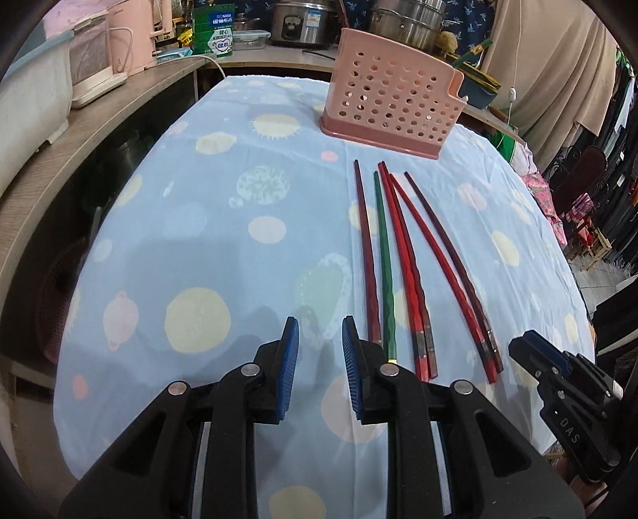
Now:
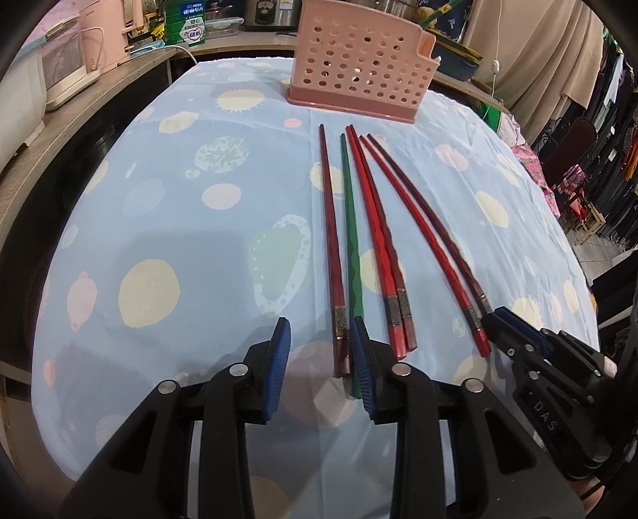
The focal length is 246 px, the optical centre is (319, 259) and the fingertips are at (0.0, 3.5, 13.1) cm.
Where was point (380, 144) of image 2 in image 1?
[409, 183]
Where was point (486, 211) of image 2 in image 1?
[500, 251]
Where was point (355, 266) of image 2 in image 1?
[390, 304]
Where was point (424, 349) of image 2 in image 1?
[443, 377]
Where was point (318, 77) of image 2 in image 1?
[354, 110]
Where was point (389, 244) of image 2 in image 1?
[418, 284]
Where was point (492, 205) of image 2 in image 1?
[506, 244]
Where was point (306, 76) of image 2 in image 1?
[342, 109]
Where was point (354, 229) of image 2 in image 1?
[389, 269]
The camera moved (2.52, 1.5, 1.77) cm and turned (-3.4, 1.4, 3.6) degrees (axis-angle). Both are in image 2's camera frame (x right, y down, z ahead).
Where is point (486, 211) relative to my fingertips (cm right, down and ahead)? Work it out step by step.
Same point in image 1: (500, 251)
Lens distortion: too large to triangulate
Depth by eye ≈ 21.7 cm
Right of the camera ≈ 18.0 cm
Down from the camera ≈ -5.1 cm
Offset = (right, down, depth) - fingertips = (18.0, -5.1, 21.7) - (0.0, 3.5, 13.1) = (18.0, -8.6, 8.6) cm
Between the fingers? no
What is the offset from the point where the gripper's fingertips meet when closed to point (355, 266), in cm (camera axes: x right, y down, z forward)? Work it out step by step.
Same point in image 1: (390, 304)
Lens distortion: too large to triangulate
Depth by eye ≈ 15.6 cm
Right of the camera = (x - centre x) * depth / focal length = (355 - 319) * 15.6 / 246 = 2.3 cm
Down from the camera = (y - centre y) * depth / focal length = (266 - 259) * 15.6 / 246 = 0.4 cm
Offset = (right, down, depth) - fingertips = (2.3, 0.4, 15.6) - (0.0, 3.5, 13.1) = (2.3, -3.1, 2.5) cm
Between the fingers? no
